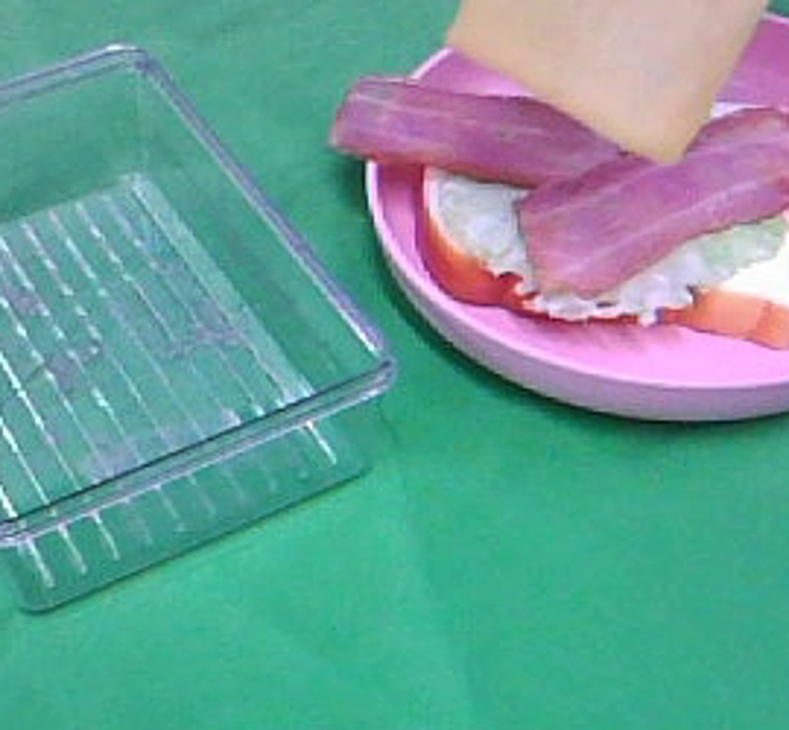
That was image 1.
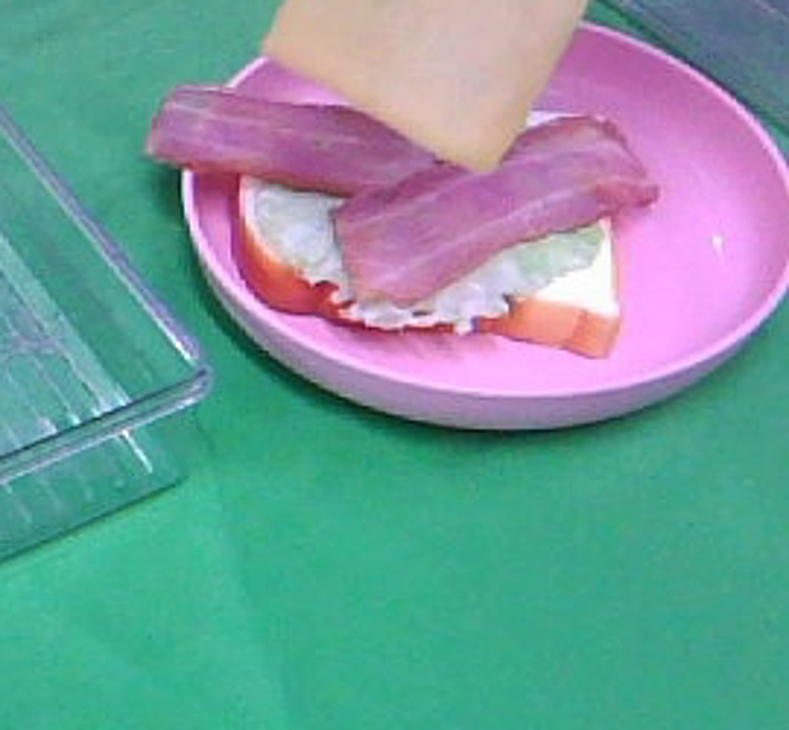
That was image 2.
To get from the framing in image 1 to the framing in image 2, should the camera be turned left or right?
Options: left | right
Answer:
right
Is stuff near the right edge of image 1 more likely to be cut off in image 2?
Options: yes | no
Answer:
no
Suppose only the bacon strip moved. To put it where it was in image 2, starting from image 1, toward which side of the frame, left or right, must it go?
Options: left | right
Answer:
left
